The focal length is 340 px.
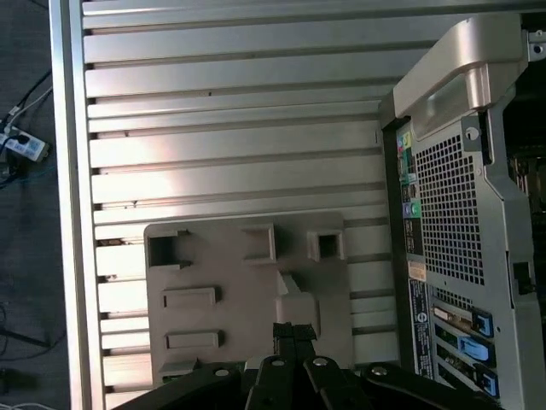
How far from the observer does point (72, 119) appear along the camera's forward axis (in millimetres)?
375

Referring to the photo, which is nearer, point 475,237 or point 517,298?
point 517,298

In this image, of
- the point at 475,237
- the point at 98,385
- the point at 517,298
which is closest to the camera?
the point at 517,298

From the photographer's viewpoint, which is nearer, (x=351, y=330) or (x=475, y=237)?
(x=475, y=237)

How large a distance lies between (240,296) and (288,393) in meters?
0.276

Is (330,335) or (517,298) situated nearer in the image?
(517,298)

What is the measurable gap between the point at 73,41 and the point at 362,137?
341 millimetres

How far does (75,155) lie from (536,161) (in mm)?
505

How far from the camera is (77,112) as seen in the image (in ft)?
1.223

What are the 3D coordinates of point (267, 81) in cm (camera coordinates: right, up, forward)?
(-0.5, 14.4, 38.0)

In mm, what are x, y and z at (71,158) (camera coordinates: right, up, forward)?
(-223, 57, 373)

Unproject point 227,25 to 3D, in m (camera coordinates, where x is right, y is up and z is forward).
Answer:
(-0.050, 0.210, 0.382)

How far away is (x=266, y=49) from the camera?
381 millimetres

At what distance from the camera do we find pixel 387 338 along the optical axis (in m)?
0.372

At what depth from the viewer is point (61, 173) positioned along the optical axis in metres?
0.370

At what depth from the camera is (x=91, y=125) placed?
14.72 inches

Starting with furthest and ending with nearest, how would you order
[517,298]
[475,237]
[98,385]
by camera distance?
[98,385]
[475,237]
[517,298]

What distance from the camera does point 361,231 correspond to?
0.376 m

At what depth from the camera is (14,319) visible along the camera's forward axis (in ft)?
3.812

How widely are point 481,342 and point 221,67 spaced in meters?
0.357

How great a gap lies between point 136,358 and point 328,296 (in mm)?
219

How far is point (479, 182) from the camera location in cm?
22.9

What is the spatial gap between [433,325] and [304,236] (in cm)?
16.2
